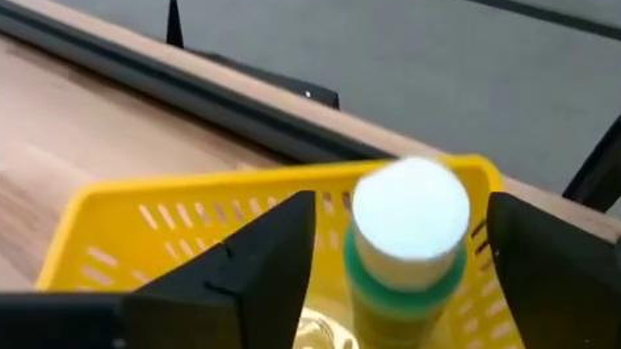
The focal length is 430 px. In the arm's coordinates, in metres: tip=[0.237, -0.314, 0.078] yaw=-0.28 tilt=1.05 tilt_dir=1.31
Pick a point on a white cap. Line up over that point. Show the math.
White cap: at (405, 242)
Spot straight below the gripper: (404, 209)
Offset right in the image ≈ -0.001 m
Offset up in the image ≈ -0.014 m
Image right, in the arm's axes = (cos(yaw), sin(yaw)) = (cos(-0.28), sin(-0.28)) = (0.961, -0.276)
Image up, in the arm's axes = (-sin(yaw), cos(yaw)) = (0.276, 0.961)
Move = offset right * image right + offset up * image up = -0.001 * (0.961, -0.276) + (-0.014) * (0.276, 0.961) = (-0.005, -0.013) m
Target = tip + move = (0.237, -0.314) + (-0.005, -0.013) = (0.232, -0.327) m
Distance to move = sqrt((-0.005)^2 + (-0.013)^2) = 0.014 m
Lined up before moving (within 0.02 m)? 0.014 < 0.02, so yes
